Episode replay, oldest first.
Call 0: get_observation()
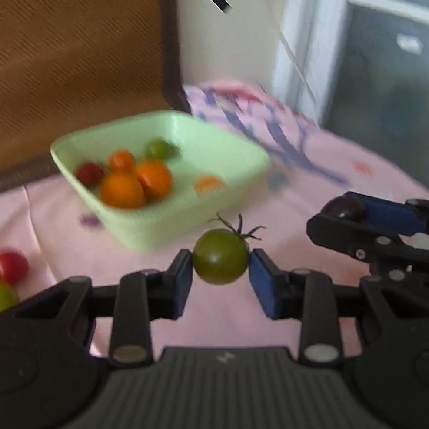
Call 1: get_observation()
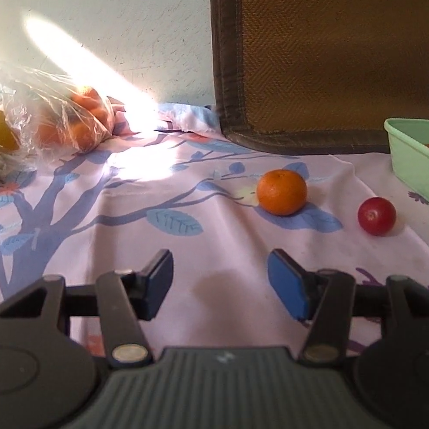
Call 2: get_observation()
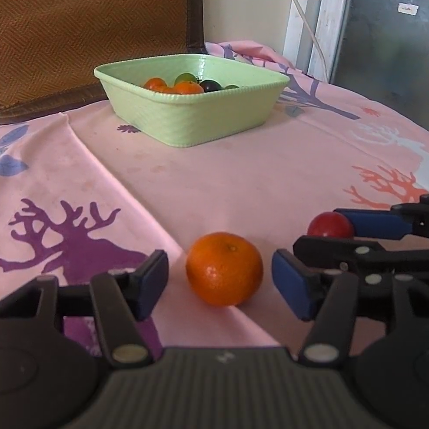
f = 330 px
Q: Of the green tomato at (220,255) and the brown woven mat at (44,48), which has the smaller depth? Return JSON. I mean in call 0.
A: {"result": "green tomato"}
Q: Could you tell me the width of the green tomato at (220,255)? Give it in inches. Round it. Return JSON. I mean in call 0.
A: {"result_in": 1}
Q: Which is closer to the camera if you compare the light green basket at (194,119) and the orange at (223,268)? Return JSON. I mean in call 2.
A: {"result": "orange"}
